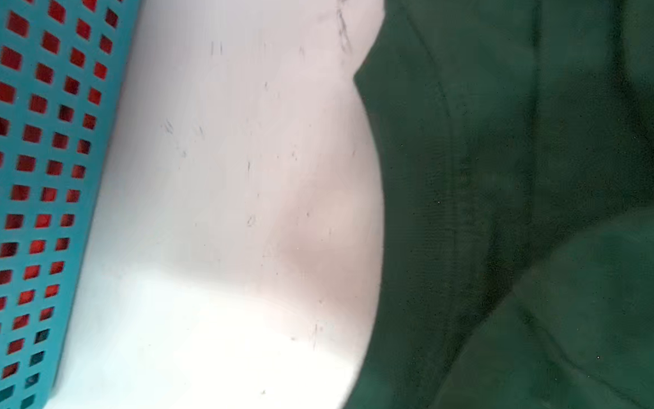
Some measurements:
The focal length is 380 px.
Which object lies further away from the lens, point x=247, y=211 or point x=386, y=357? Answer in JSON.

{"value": "point x=247, y=211"}

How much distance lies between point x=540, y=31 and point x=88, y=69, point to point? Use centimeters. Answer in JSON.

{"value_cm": 16.4}

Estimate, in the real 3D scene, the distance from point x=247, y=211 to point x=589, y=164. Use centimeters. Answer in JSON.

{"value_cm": 11.4}

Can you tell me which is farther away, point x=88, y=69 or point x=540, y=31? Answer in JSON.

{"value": "point x=88, y=69"}

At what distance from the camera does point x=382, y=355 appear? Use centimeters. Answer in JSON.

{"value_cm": 13.2}

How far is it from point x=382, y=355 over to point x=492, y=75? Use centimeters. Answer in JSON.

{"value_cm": 9.2}

